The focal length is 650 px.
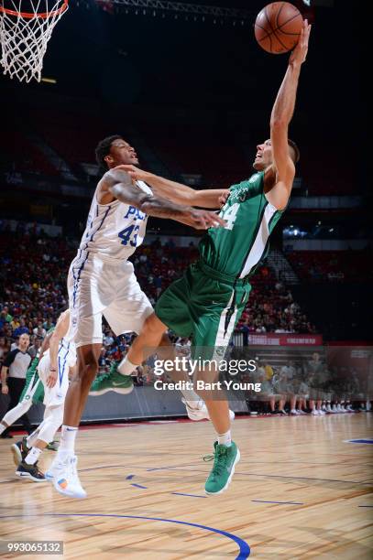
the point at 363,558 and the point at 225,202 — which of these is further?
the point at 225,202

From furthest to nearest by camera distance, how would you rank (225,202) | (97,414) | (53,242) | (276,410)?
(53,242) > (276,410) > (97,414) > (225,202)

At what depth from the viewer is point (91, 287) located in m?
4.63

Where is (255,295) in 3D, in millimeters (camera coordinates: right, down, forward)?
(2193, 483, 20844)

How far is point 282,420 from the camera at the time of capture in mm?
13711

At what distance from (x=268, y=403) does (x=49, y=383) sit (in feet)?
32.8

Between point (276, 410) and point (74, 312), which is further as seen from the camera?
point (276, 410)

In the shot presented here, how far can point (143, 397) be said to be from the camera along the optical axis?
1284 centimetres

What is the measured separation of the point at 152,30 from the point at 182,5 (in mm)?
3254

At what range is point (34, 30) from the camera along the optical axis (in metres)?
7.97

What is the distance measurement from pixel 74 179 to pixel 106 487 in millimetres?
17360

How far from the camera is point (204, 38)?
75.9 feet

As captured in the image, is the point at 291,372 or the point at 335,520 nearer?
the point at 335,520

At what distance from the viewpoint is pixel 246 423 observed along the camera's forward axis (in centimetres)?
1278

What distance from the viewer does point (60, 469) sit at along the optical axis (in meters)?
4.18

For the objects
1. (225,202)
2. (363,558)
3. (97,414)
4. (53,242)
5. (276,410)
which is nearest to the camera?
(363,558)

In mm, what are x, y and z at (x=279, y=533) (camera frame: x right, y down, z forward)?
(552, 1517, 3896)

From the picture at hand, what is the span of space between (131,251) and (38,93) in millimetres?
21249

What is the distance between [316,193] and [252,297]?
6.73 meters

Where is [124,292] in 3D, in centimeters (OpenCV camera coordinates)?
(-46, 9, 481)

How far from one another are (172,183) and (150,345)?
115 centimetres

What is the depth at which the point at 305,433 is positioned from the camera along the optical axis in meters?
10.9

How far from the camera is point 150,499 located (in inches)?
201
